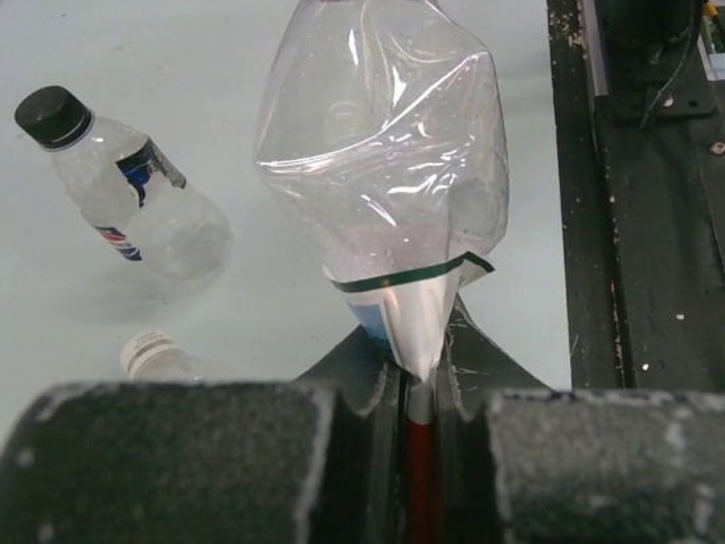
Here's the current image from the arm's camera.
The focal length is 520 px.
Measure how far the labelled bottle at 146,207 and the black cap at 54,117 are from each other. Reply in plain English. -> My estimate is 67 millimetres.
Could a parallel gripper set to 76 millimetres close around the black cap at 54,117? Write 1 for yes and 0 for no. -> 1
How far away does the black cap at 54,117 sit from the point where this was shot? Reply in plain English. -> 262 millimetres from the camera.
